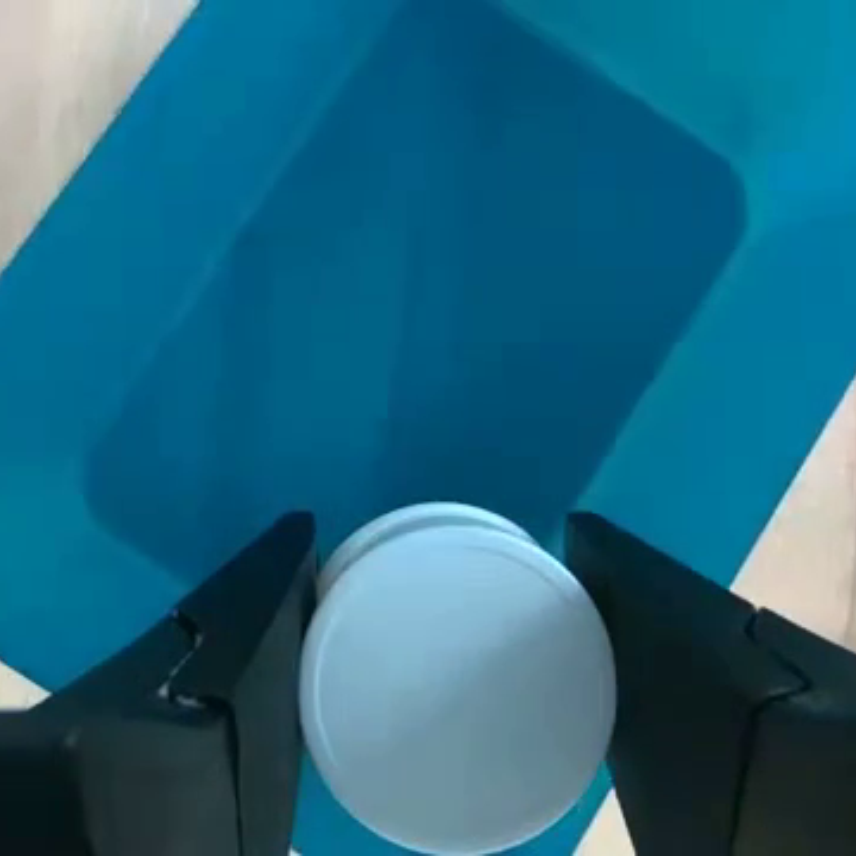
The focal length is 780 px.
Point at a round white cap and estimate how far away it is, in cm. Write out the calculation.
Position in the image: (350, 678)
Endpoints: (300, 678), (614, 678)
Apparent span = 614 − 300 = 314 px
Actual span ≈ 3.3 cm
Distance = focal length × actual span / apparent span = 780 × 3.3 / 314 = 8.2 cm
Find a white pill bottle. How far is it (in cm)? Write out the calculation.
Position in the image: (455, 678)
Endpoints: (300, 678), (614, 678)
Apparent span = 614 − 300 = 314 px
Actual span ≈ 3.3 cm
Distance = focal length × actual span / apparent span = 780 × 3.3 / 314 = 8.2 cm
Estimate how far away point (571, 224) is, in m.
0.194
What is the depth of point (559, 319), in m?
0.193
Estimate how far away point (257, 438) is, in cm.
18.6
